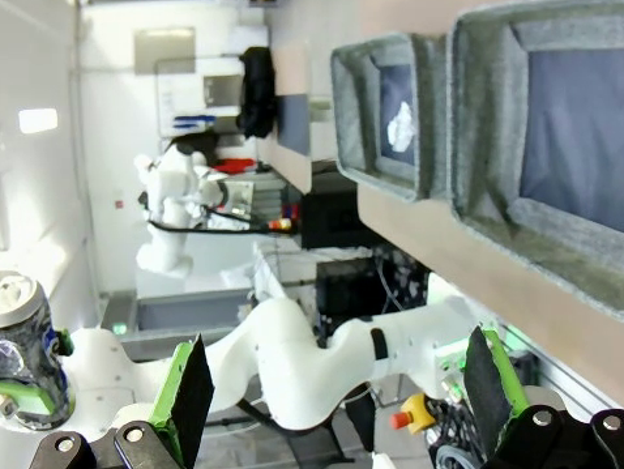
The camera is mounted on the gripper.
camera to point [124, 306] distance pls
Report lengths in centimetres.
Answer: about 563.8 centimetres
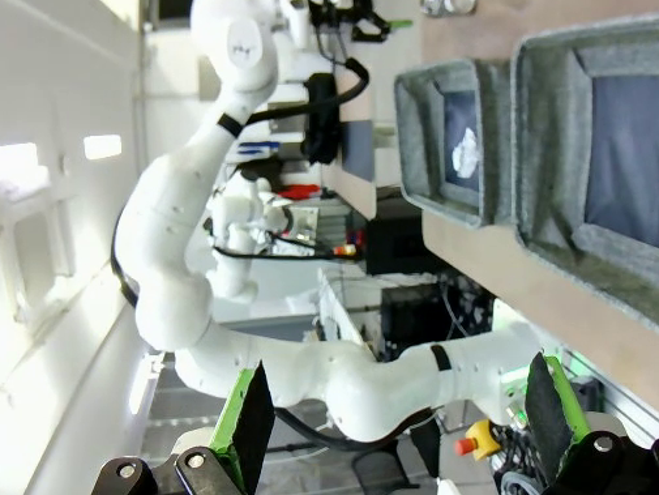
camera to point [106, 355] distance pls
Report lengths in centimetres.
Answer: about 356.4 centimetres
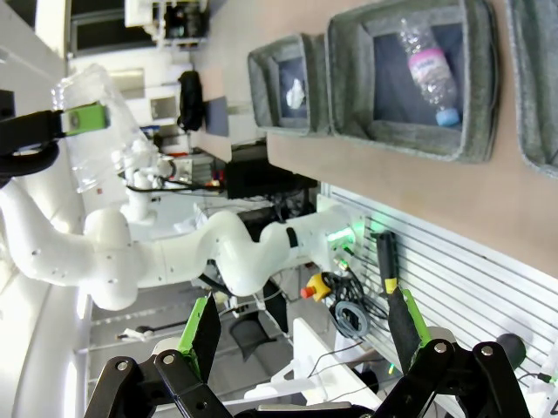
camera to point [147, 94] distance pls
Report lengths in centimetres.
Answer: about 535.3 centimetres
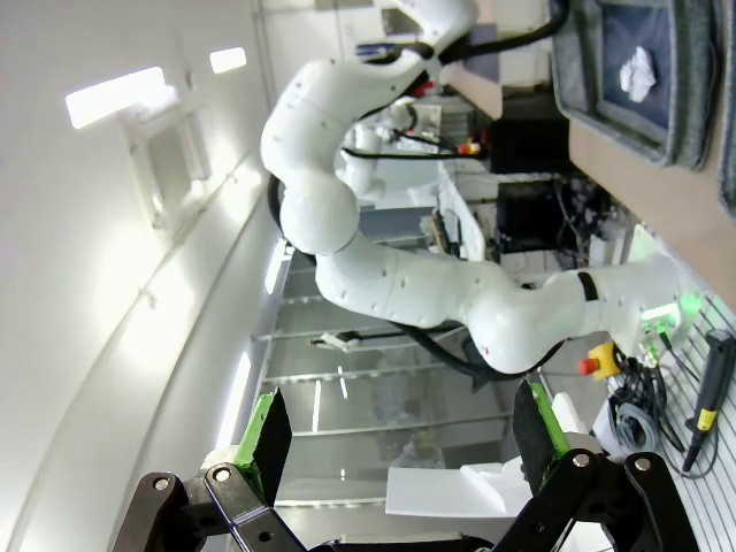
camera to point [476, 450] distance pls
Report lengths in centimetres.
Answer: about 285.5 centimetres
